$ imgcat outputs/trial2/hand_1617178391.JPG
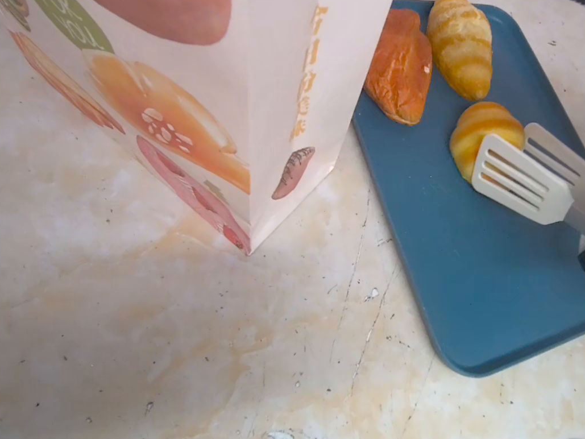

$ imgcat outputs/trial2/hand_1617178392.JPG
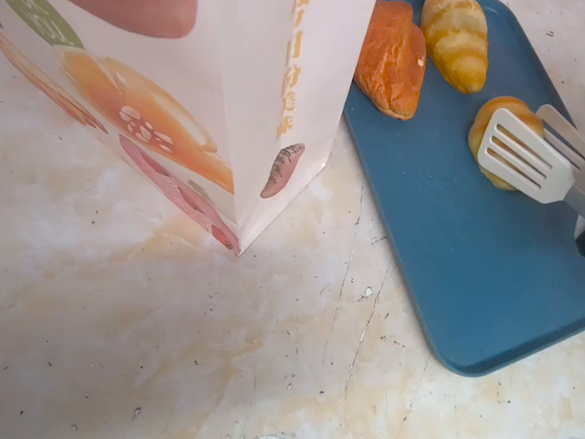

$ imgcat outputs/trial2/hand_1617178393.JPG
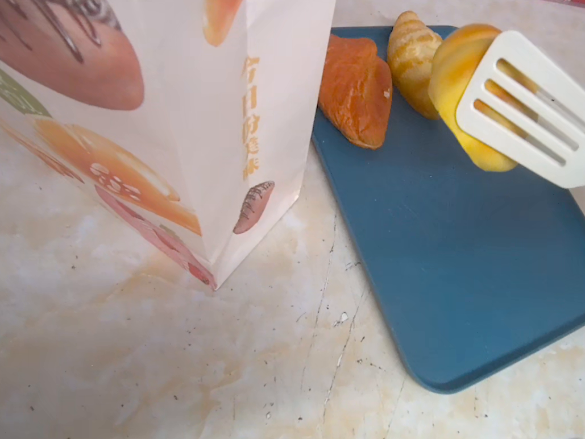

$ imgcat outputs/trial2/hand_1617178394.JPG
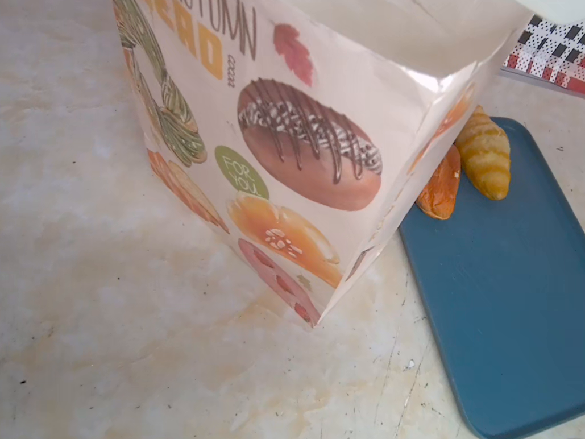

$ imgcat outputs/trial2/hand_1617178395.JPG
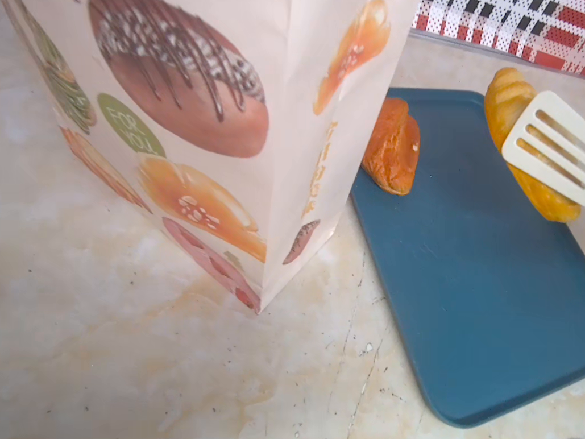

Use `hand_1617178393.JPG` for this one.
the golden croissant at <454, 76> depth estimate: 20.1 cm
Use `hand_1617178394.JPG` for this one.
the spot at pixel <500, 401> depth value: 33.0 cm
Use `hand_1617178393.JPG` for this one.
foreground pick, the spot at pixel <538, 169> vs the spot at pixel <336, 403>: the spot at pixel <538, 169>
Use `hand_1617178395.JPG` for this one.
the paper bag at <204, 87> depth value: 15.9 cm
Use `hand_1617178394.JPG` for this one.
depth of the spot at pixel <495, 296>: 38.5 cm
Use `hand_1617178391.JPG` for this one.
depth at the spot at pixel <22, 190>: 30.3 cm
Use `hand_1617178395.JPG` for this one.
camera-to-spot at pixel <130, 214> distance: 36.4 cm
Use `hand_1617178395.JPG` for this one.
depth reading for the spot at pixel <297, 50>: 13.5 cm
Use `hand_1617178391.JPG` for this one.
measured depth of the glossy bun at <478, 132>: 31.8 cm
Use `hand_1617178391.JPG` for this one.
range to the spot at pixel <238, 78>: 14.5 cm
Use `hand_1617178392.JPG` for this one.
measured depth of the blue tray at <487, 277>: 30.7 cm
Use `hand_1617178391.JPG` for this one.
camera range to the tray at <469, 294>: 30.5 cm
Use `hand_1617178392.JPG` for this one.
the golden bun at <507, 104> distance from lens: 32.7 cm
